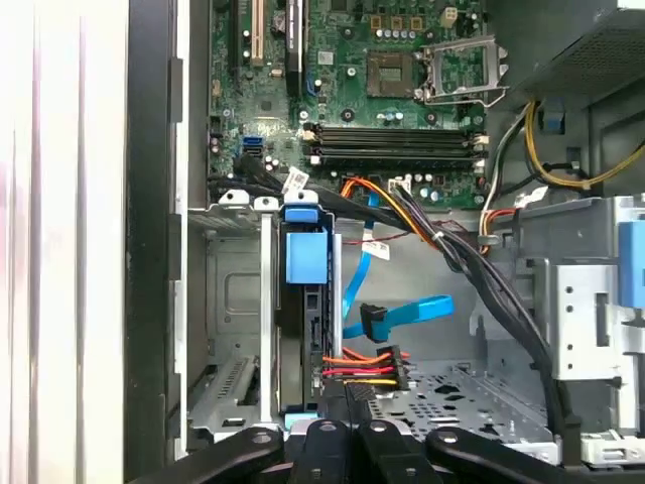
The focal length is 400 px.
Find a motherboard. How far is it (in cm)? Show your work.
Position in the image: (328, 86)
Edges: (210, 104), (484, 104)
Apparent size = 484 - 210 = 274 px
Physical size ~ 22.4 cm
Distance = focal length * physical size / apparent size = 400 * 22.4 / 274 = 32.7 cm
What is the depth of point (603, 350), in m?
0.192
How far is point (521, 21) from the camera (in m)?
0.308
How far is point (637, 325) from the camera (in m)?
0.190
